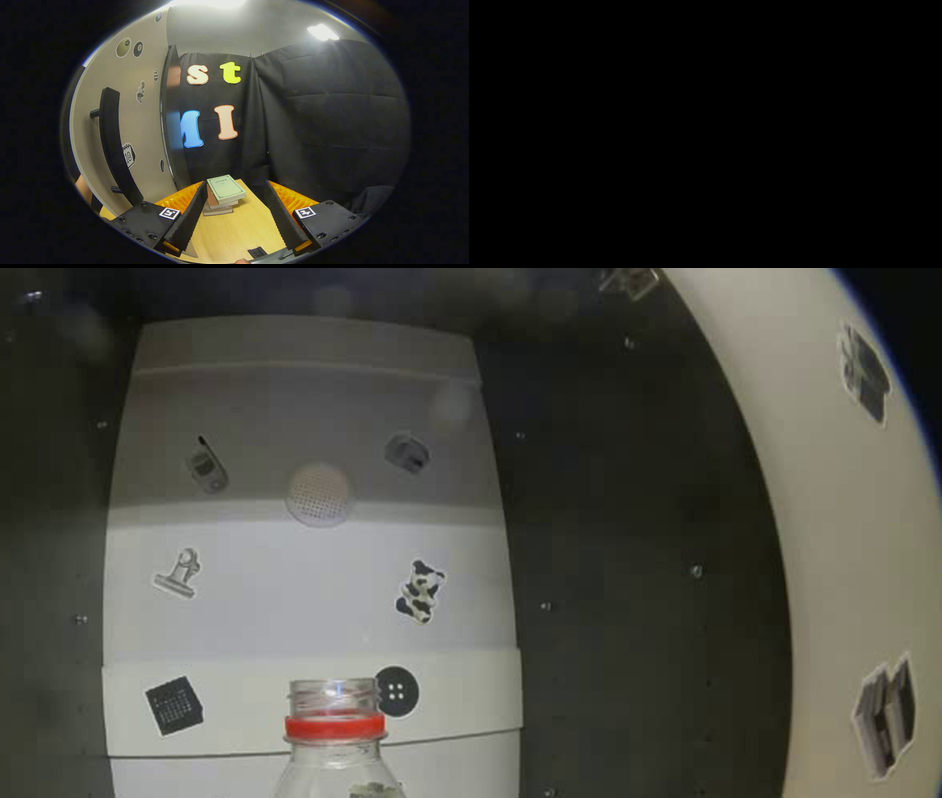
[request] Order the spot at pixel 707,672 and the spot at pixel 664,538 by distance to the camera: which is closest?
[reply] the spot at pixel 707,672
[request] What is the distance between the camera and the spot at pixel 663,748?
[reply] 26.3 cm
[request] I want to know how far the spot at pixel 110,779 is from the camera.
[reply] 25.2 cm
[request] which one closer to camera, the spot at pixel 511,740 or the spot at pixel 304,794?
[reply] the spot at pixel 304,794
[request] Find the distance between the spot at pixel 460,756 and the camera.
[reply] 37.2 cm
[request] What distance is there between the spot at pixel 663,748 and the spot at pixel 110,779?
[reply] 37.1 cm
